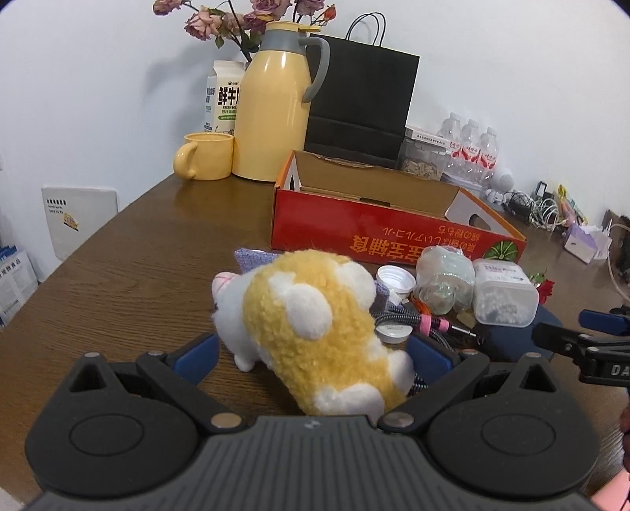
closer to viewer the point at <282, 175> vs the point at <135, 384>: point at <135, 384>
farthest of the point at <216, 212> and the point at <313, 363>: point at <216, 212>
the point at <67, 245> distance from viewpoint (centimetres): 86
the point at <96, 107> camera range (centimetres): 63
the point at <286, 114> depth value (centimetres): 47
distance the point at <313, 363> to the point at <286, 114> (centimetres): 46
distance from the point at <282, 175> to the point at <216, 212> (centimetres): 12
